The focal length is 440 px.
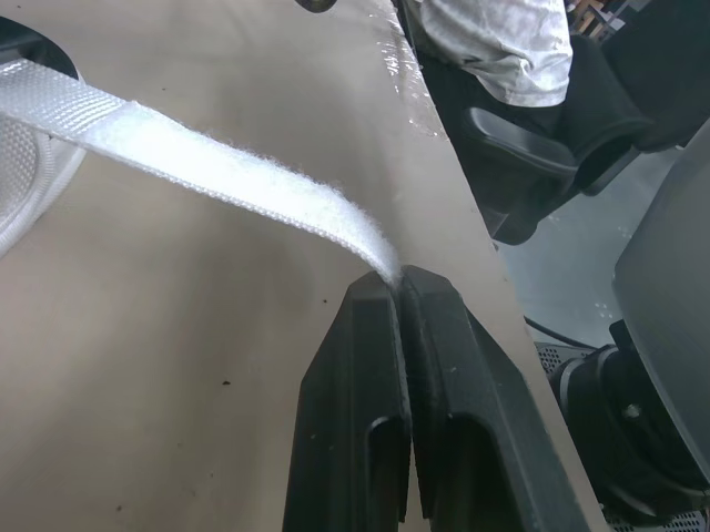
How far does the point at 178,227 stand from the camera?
0.15 meters

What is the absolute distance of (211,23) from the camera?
10.12 inches

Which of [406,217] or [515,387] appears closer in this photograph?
[515,387]

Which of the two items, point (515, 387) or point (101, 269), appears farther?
point (101, 269)

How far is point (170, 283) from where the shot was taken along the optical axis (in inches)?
5.43

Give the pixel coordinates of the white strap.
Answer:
(223, 178)

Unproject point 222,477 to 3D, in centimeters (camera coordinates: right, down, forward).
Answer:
(-3.4, 5.4, 10.8)

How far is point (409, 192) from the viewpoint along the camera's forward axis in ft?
0.74

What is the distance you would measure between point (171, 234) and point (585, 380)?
0.25 meters

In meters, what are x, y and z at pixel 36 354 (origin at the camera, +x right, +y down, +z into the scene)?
(-0.085, 0.024, 0.113)

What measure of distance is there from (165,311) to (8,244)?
0.05m

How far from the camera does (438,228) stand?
0.710 feet

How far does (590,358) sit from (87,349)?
0.907ft

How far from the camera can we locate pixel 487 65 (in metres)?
0.82

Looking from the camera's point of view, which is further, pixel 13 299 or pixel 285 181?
pixel 13 299

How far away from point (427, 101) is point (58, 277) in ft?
0.82

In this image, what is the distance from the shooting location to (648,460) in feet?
0.76

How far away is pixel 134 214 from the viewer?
15.0cm
